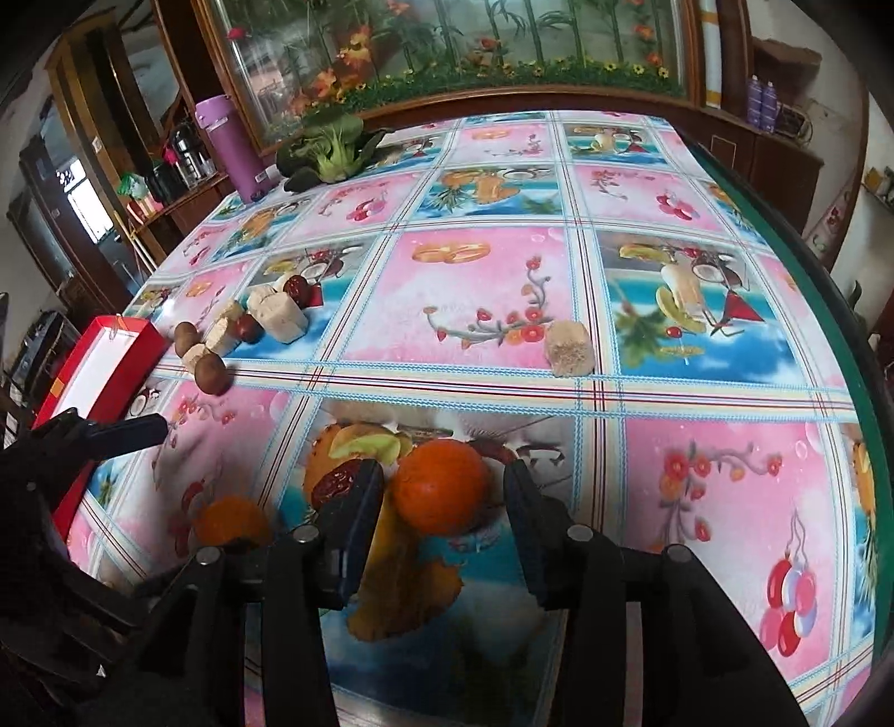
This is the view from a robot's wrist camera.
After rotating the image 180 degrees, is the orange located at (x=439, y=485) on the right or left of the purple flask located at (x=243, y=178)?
Left.
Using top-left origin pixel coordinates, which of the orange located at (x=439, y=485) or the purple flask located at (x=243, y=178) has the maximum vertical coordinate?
The orange.
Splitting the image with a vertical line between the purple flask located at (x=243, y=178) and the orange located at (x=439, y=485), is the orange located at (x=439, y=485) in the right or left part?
Right.
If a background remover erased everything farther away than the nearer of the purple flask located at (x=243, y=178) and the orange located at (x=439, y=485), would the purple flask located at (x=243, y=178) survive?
No.
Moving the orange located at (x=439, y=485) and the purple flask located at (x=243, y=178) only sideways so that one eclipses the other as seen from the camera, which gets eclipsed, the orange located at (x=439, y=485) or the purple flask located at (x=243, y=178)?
The purple flask.
